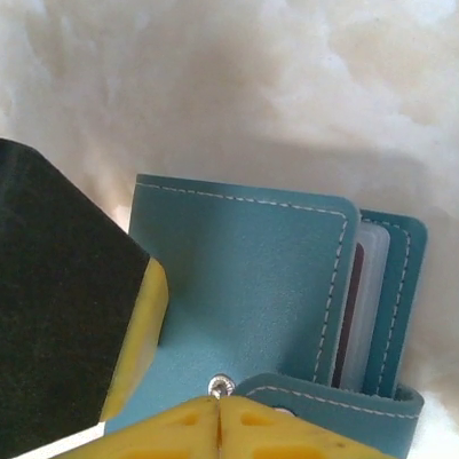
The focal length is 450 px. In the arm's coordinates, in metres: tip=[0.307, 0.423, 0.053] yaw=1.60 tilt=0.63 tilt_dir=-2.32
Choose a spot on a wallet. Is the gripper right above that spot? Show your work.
Wallet: at (277, 291)
Spot straight below the gripper: (248, 396)
Gap right in the image ~ 0.008 m
Gap up in the image ~ 0.025 m
Image right, in the arm's axes = (cos(yaw), sin(yaw)) = (cos(1.60), sin(1.60)) = (-0.029, 1.000)
Image up, in the arm's axes = (-sin(yaw), cos(yaw)) = (-1.000, -0.029)
Move = gap right * image right + gap up * image up = 0.008 * (-0.029, 1.000) + 0.025 * (-1.000, -0.029) = (-0.025, 0.007) m
New position = tip + move = (0.307, 0.423) + (-0.025, 0.007) = (0.282, 0.430) m
Length of the move = sqrt((-0.025)**2 + 0.007**2) = 0.026 m
Lined up (within 0.02 m)? 0.026 >= 0.02, so no
